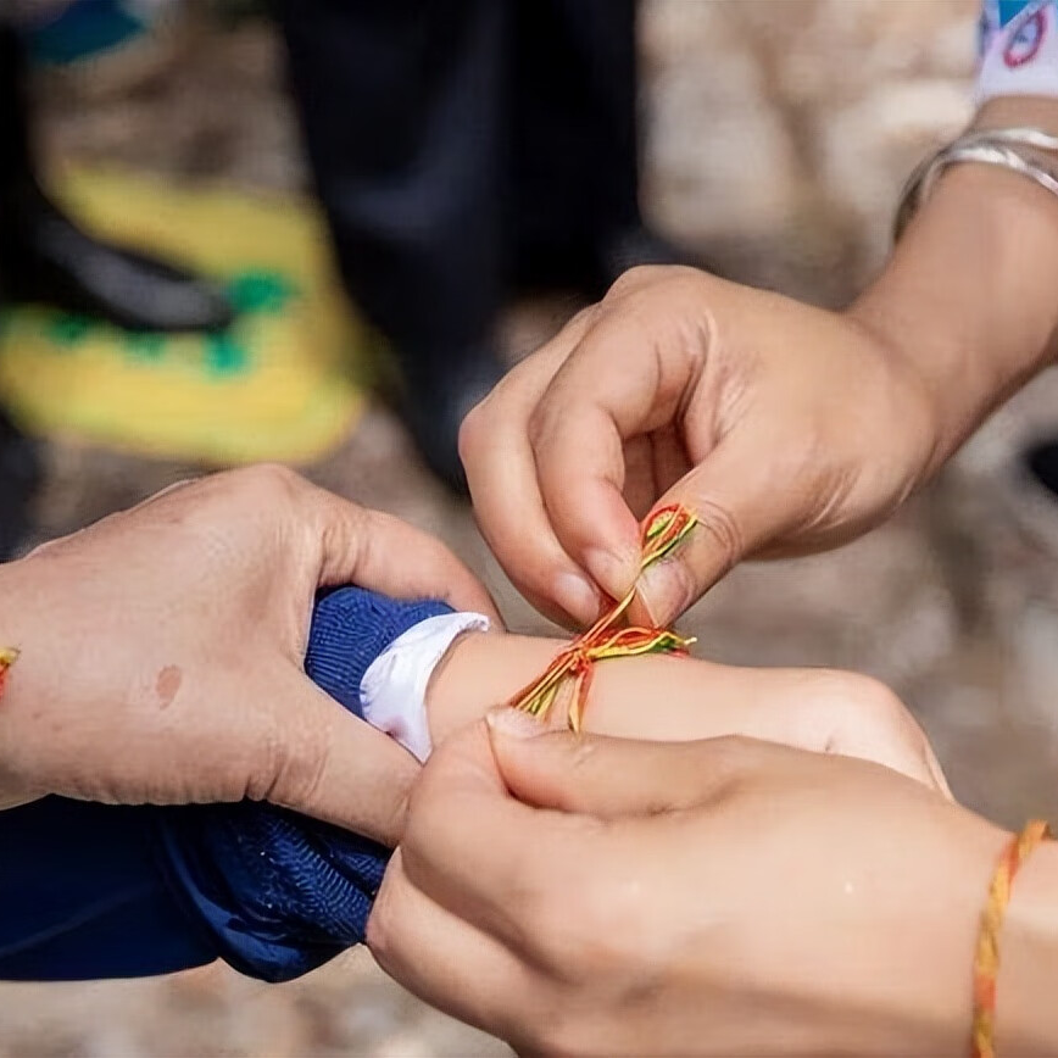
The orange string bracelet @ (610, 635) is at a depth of 72.6 centimetres.
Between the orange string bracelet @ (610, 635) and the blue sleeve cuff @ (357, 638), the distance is 7.1 centimetres.
